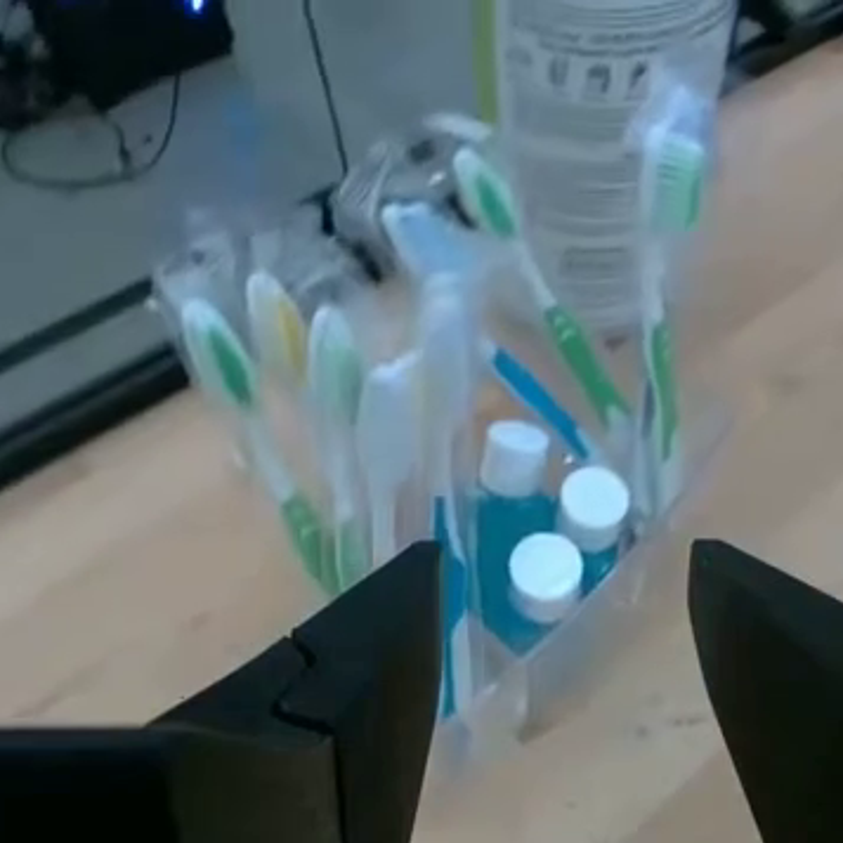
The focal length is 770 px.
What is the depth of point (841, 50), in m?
0.572
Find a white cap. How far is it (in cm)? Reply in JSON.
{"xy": [546, 558], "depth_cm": 23.7}
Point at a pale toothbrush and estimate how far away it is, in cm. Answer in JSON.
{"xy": [482, 187], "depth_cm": 23.0}
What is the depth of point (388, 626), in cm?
7.7
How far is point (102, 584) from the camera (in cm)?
34.4
